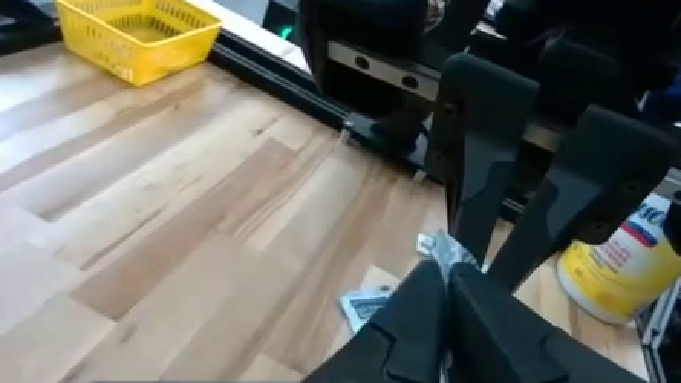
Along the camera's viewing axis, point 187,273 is 0.391 metres out.
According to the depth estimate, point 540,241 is 0.133 metres from the camera.
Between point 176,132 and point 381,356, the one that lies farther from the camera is point 176,132.
